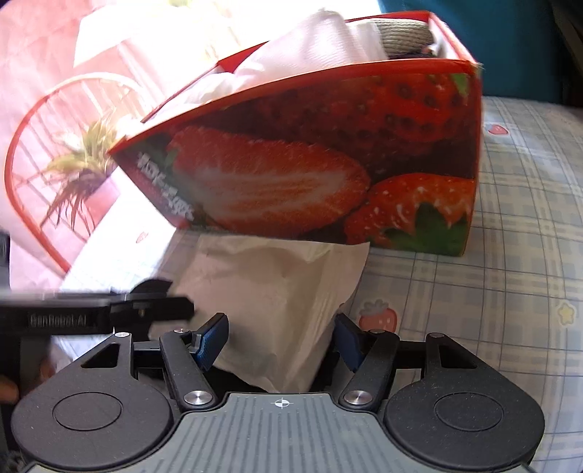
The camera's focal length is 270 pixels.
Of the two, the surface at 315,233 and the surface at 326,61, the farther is the surface at 315,233.
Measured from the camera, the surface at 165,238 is thirty-one centimetres away.
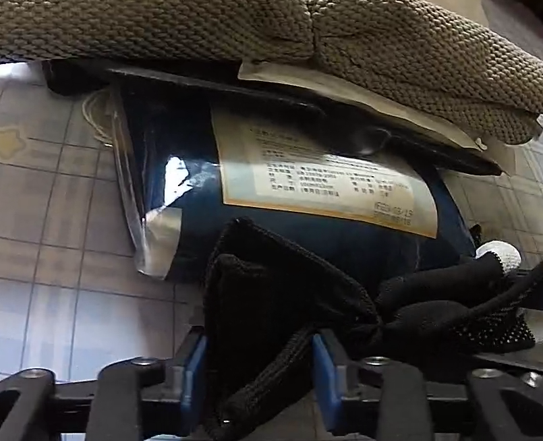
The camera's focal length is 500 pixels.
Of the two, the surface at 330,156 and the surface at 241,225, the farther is the surface at 330,156.
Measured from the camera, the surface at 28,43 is sixteen centimetres away.
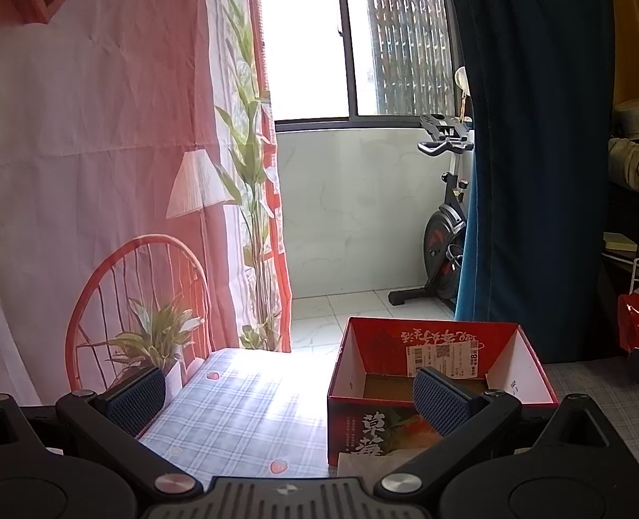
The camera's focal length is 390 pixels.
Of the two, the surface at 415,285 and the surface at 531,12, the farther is the surface at 415,285.
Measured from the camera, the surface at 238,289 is ninety-five centimetres away.
